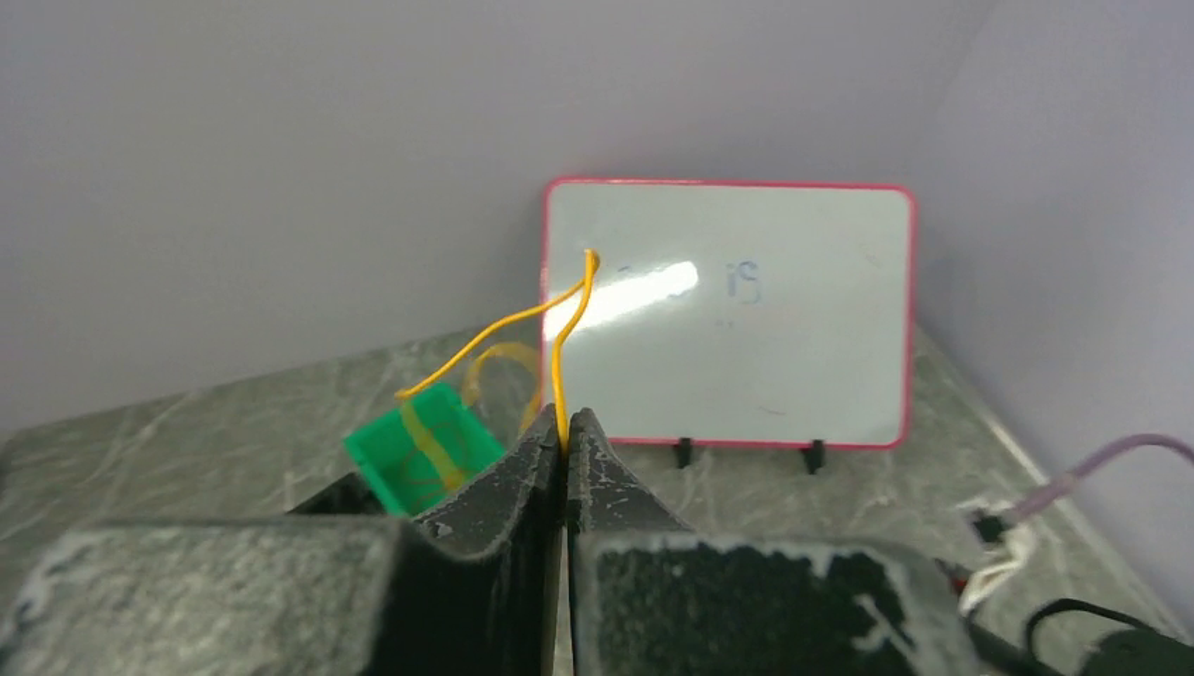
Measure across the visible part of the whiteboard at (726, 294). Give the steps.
Physical size ≈ 29.4 cm
Endpoints: (723, 443), (729, 184)
Size in the image = √((729 - 723)² + (443 - 184)²) = 259 px
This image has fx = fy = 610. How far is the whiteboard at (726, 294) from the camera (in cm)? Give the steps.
Depth = focal length × physical size / size in the image = 610 × 29.4 / 259 = 69.2 cm
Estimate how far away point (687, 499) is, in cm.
68.0
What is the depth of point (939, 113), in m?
0.80
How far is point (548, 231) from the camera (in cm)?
69.3
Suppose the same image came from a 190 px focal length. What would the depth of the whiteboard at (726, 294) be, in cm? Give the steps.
Depth = focal length × physical size / size in the image = 190 × 29.4 / 259 = 21.6 cm
